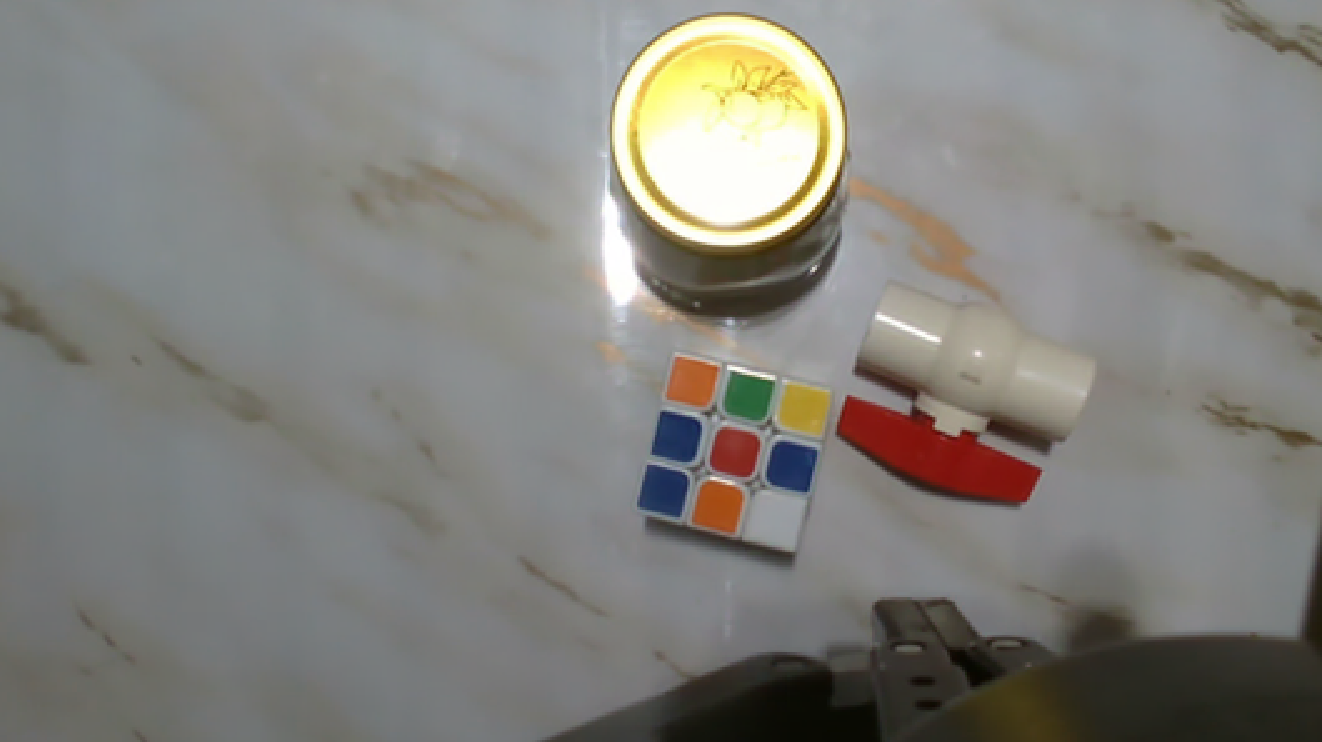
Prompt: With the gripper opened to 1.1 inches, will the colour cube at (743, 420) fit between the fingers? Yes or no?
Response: No

